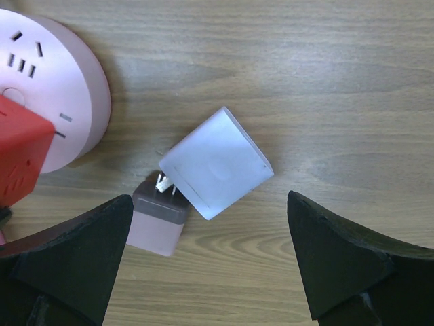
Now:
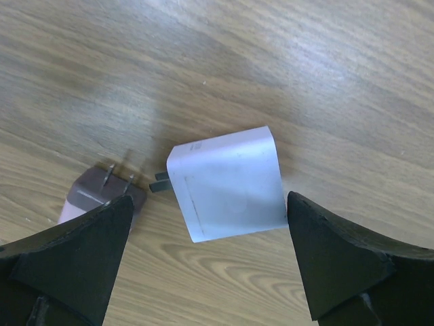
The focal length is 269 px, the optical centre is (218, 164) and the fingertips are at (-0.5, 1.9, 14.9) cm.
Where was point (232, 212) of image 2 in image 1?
[222, 181]
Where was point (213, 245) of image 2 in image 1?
[238, 226]
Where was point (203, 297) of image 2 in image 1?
[249, 280]
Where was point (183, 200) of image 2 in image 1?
[181, 186]
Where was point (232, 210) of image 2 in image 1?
[221, 178]
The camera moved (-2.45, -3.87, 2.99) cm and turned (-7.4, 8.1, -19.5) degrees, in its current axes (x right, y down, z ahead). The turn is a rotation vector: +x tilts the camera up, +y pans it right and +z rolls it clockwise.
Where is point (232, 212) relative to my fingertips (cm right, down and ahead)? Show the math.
Same point in image 1: (222, 181)
Lens distortion: small
With the camera's turn undone = (222, 181) rotated by (7.4, -8.1, 19.5) degrees = (184, 141)
Parallax in y = 141 - 212 = -71 px
Pixels from centre = 141 - 164 = -23 px
Depth = (focal length × move down - pixels from centre × move ahead) / parallax = (269 × (-3.87) - (-23) × 2.99) / (-71) = (-1041.03 - (-68.77)) / (-71) = -972.26 / (-71) = 13.7 cm
Right of the camera = (x - centre x) × depth / focal length = (232 - 218) × 13.7 / 269 = 0.7 cm
Down from the camera = (y - centre y) × depth / focal length = (212 - 164) × 13.7 / 269 = 2.4 cm
Offset = (right, down, depth) - fingertips = (0.7, 2.4, 13.7) - (-0.5, 1.9, 14.9) = (1.2, 0.5, -1.2) cm
If I closed now, would that point be between the fingertips? yes
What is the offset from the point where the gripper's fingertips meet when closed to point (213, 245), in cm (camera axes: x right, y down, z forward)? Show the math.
Same point in image 1: (238, 226)
Lens distortion: small
With the camera's turn undone = (238, 226) rotated by (7.4, -8.1, 19.5) degrees = (185, 188)
Parallax in y = 188 - 245 = -57 px
Pixels from centre = 188 - 164 = 24 px
Depth = (focal length × move down - pixels from centre × move ahead) / parallax = (269 × (-3.87) - 24 × 2.99) / (-57) = (-1041.03 - 71.76) / (-57) = -1112.79 / (-57) = 19.5 cm
Right of the camera = (x - centre x) × depth / focal length = (213 - 218) × 19.5 / 269 = -0.4 cm
Down from the camera = (y - centre y) × depth / focal length = (245 - 164) × 19.5 / 269 = 5.9 cm
Offset = (right, down, depth) - fingertips = (-0.4, 5.9, 19.5) - (-0.5, 1.9, 14.9) = (0.1, 4.0, 4.6) cm
If I closed now, would that point be between the fingertips? no
